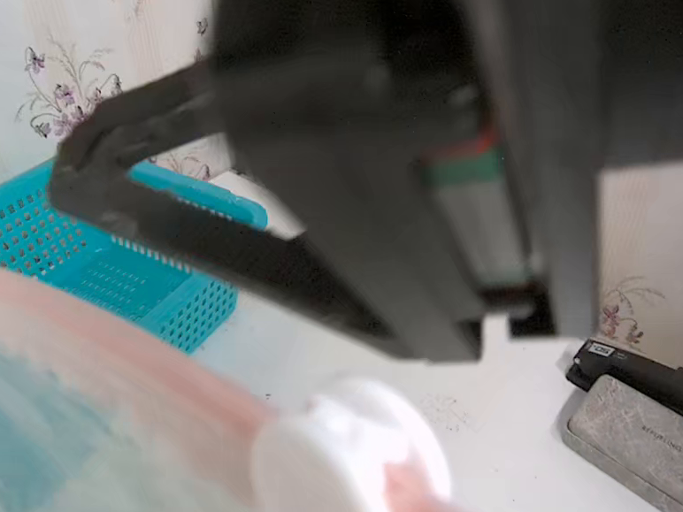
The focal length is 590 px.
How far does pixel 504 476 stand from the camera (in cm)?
47.9

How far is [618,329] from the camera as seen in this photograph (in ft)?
2.143

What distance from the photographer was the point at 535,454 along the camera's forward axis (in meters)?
0.492

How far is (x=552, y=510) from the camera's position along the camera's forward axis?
0.455 m

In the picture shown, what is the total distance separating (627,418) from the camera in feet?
1.575

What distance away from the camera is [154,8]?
2.403 feet

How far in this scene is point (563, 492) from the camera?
46.7cm

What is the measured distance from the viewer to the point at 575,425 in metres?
0.487

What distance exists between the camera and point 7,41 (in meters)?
0.623
